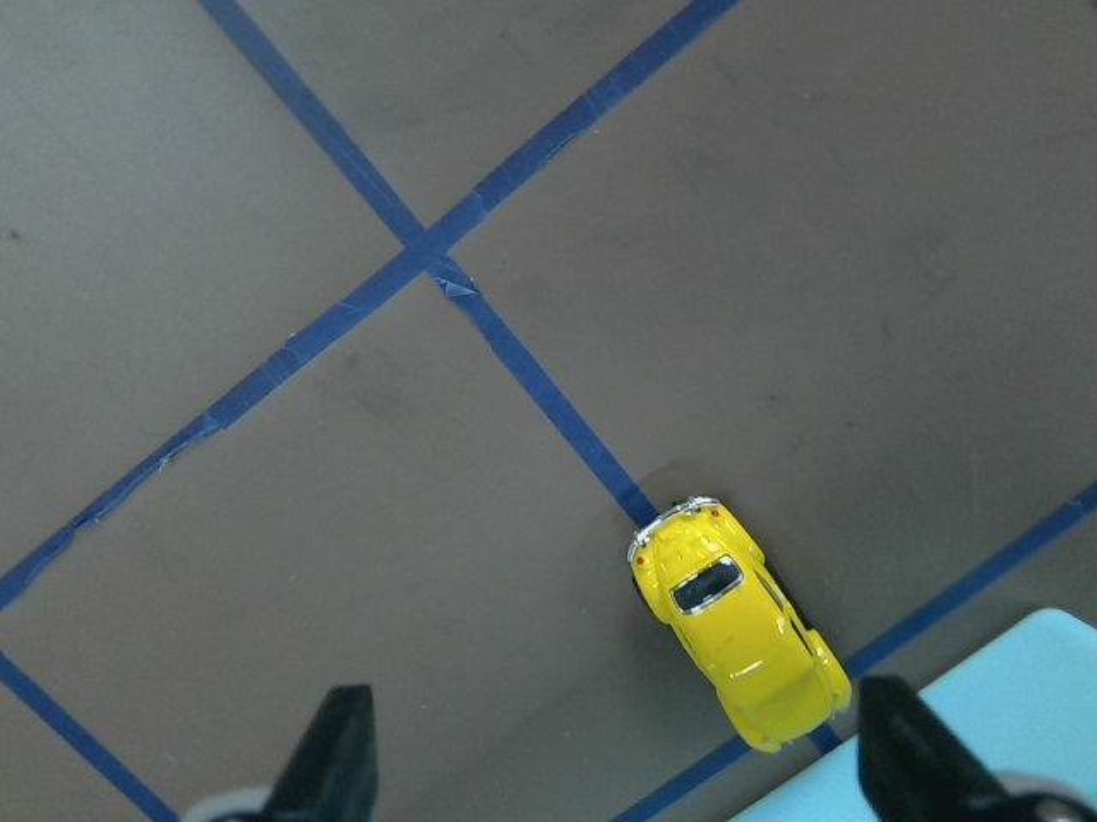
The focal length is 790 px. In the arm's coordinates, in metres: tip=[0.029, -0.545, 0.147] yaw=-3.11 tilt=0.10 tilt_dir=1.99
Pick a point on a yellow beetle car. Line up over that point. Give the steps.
Yellow beetle car: pixel (703, 577)
Going straight down, the gripper lands at: (570, 492)
Offset right in the image ≈ 0.045 m
Offset up in the image ≈ -0.023 m
Image right, in the arm's axes = (cos(yaw), sin(yaw)) = (cos(-3.11), sin(-3.11)) = (-1.000, -0.032)
Image up, in the arm's axes = (-sin(yaw), cos(yaw)) = (0.032, -1.000)
Move = offset right * image right + offset up * image up = 0.045 * (-1.000, -0.032) + (-0.023) * (0.032, -1.000) = (-0.046, 0.022) m
Goal = tip + move = (0.029, -0.545) + (-0.046, 0.022) = (-0.017, -0.523) m
Length of the move = sqrt((-0.046)^2 + 0.022^2) = 0.051 m
Lined up to begin with (within 0.02 m)? 0.051 >= 0.02, so no
